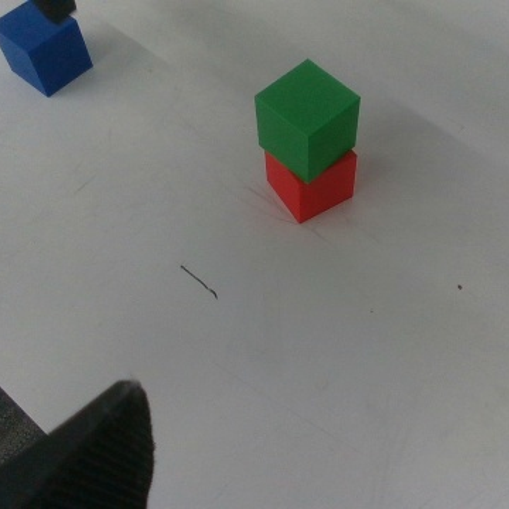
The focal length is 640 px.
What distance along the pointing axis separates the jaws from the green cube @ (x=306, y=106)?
Looks like 0.316 metres.
